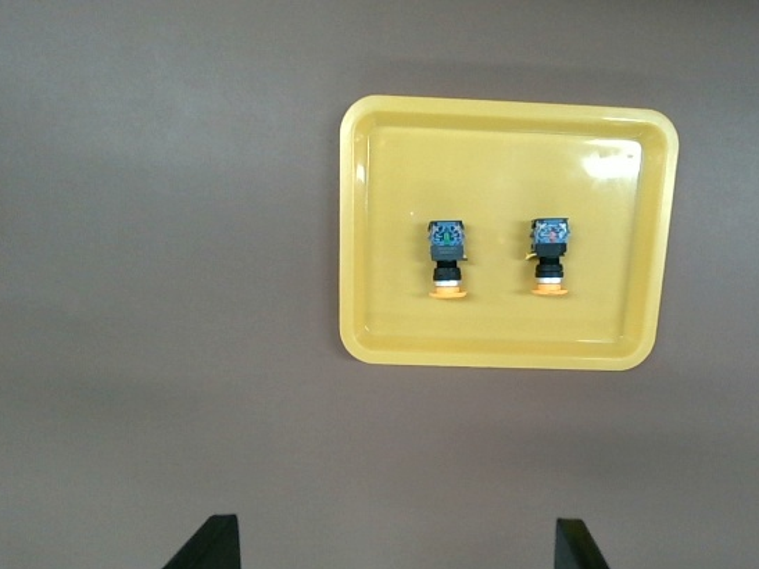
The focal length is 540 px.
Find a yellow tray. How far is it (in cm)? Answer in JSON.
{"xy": [491, 165], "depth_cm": 55.2}
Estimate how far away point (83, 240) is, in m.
0.55
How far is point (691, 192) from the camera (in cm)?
56.3
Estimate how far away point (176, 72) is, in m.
0.52
